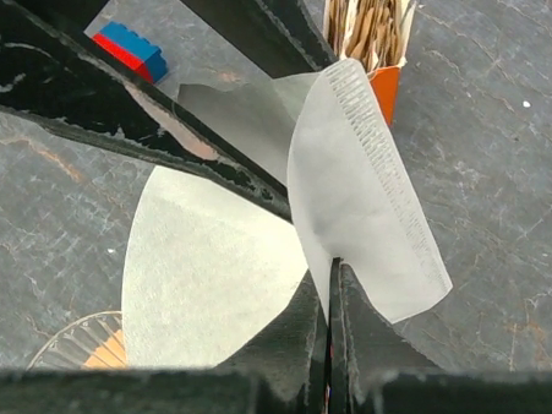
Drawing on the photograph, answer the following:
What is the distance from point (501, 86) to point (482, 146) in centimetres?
7.4

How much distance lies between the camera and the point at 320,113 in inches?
4.59

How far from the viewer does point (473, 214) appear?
43.7 cm

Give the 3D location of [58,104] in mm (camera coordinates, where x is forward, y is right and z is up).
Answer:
(92, -35, 17)

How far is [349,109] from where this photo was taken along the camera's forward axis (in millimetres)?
121

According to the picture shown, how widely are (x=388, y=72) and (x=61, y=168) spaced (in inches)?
12.25

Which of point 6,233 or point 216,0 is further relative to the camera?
point 6,233

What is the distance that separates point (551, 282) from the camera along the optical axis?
40.4cm

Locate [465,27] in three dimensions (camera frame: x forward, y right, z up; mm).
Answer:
(531, 197, 186)

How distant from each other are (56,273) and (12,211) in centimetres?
7.7

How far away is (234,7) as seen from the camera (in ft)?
0.35

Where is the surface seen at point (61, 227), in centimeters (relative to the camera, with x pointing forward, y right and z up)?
(47.5, -18.1, -1.7)

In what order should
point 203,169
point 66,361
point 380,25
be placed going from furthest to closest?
point 66,361 > point 380,25 > point 203,169

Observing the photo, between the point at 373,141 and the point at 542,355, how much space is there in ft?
1.10

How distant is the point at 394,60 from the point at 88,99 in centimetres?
30.4

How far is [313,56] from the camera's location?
112 millimetres

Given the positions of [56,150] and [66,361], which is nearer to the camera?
[66,361]

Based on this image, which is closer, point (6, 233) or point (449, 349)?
point (449, 349)

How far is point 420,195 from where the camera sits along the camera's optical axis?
0.45 m

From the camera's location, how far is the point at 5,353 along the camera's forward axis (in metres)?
0.43

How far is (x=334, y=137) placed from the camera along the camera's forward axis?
0.12m

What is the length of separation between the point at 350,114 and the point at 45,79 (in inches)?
2.48

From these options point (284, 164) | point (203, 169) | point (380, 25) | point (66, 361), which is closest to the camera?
point (203, 169)
